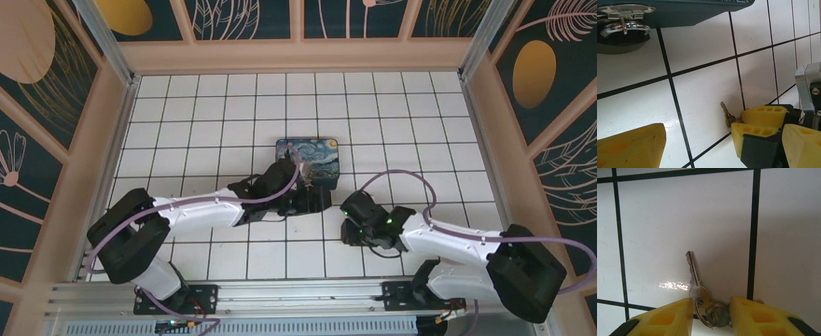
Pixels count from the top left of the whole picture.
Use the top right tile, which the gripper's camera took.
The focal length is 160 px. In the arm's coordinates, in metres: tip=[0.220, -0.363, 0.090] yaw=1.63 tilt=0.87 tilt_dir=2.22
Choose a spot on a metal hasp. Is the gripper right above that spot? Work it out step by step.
Metal hasp: at (624, 9)
Where the gripper would land: (666, 108)
Gap right in the image ≈ -0.049 m
Gap up in the image ≈ 0.062 m
Image right, in the arm's axes = (cos(yaw), sin(yaw)) = (cos(1.63), sin(1.63)) = (-0.059, 0.998)
Image up, in the arm's axes = (-sin(yaw), cos(yaw)) = (-0.998, -0.059)
Move = gap right · image right + gap up · image up = -0.049 · (-0.059, 0.998) + 0.062 · (-0.998, -0.059) = (-0.059, -0.053) m
New position = tip + move = (0.220, -0.363) + (-0.059, -0.053) = (0.161, -0.416) m
Distance to move = √((-0.059)² + (-0.053)²) = 0.079 m
Lined up (within 0.02 m)? 0.079 ≥ 0.02, so no
